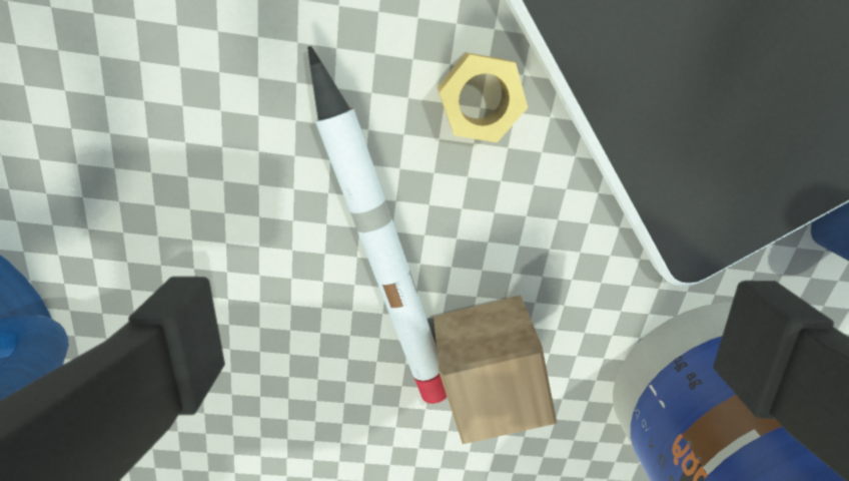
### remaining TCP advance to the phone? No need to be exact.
0.04 m

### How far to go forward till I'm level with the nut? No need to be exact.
0.04 m

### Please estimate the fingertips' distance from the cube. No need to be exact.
0.04 m

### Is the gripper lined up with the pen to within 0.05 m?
Yep

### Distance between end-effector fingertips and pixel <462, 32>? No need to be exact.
0.07 m

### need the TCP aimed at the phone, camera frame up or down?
Up

